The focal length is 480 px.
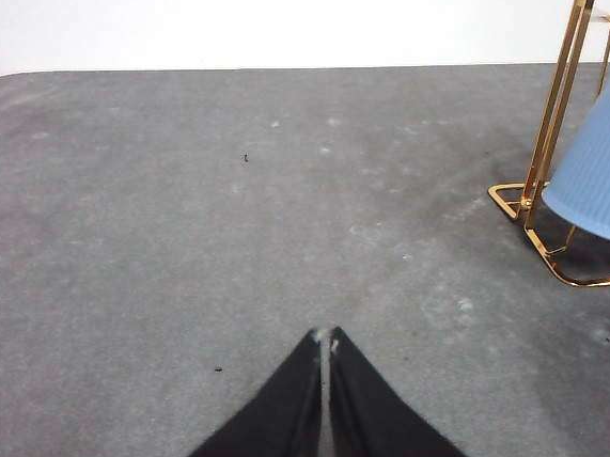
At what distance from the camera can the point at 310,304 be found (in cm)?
29.7

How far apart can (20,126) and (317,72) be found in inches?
14.50

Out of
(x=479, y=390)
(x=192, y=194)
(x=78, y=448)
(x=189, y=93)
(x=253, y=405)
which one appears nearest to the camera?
(x=253, y=405)

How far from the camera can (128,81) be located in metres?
0.643

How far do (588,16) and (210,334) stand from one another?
0.290 m

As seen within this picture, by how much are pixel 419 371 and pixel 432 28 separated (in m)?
0.560

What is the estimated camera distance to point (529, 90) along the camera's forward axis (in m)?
0.614

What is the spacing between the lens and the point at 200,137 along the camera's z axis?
0.502 m

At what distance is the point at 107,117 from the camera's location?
1.782 ft

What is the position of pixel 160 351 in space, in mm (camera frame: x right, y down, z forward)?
(-79, 68, 270)

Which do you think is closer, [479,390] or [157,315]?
[479,390]

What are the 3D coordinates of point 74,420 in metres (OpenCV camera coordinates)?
(-0.109, 0.091, 0.237)

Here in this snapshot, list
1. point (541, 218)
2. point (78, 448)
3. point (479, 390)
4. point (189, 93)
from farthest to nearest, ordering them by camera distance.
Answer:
point (189, 93)
point (541, 218)
point (479, 390)
point (78, 448)

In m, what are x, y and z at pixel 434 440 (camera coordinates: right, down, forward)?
(0.020, 0.032, 0.074)

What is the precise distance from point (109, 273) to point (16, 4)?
498mm

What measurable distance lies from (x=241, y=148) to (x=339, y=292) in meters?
0.224

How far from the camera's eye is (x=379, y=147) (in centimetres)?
47.9

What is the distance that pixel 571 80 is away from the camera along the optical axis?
30.2 centimetres

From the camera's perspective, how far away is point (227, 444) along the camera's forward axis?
2.96 inches

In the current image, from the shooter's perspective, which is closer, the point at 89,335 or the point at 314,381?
the point at 314,381

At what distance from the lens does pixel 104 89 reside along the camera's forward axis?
0.620 m

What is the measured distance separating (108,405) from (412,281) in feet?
0.617

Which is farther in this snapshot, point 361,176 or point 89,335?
point 361,176
